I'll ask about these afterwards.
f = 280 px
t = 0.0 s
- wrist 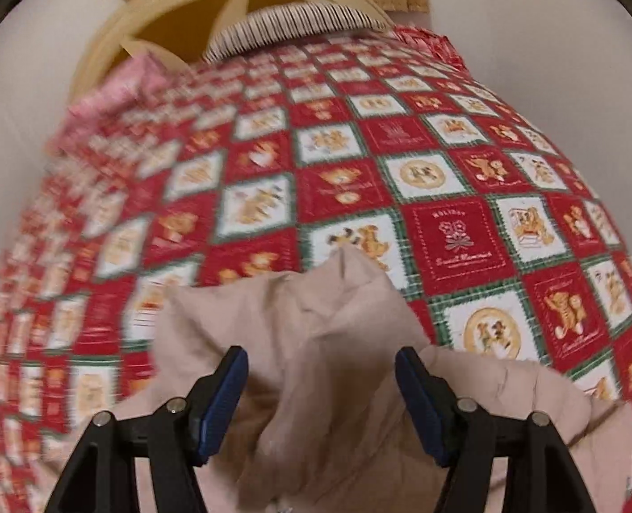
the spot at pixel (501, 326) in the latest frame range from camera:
16.0 cm
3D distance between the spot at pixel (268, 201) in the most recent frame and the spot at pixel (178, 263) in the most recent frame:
10.9 cm
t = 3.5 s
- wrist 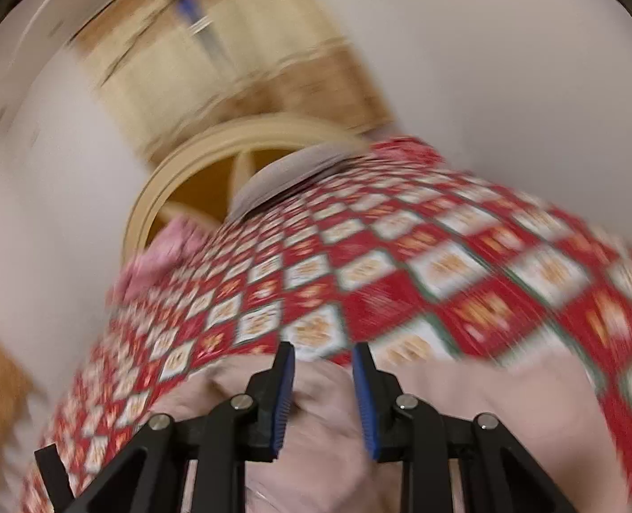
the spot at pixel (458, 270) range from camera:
27.8 cm
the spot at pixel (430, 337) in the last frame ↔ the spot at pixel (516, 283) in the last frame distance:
10.6 cm
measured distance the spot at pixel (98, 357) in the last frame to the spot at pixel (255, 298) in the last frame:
65.9 cm
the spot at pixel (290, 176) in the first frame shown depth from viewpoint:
28.8 cm
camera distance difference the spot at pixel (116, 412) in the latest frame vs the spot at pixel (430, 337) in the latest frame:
11.3 cm
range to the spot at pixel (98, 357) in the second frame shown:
62.4 cm
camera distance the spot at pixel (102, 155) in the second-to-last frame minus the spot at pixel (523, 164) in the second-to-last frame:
26.5 cm
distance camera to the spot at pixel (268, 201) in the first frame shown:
27.1 cm
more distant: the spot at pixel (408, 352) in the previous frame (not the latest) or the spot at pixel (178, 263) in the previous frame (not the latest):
The spot at pixel (178, 263) in the previous frame (not the latest)
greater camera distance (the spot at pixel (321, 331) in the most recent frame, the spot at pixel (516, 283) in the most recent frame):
The spot at pixel (321, 331) in the most recent frame
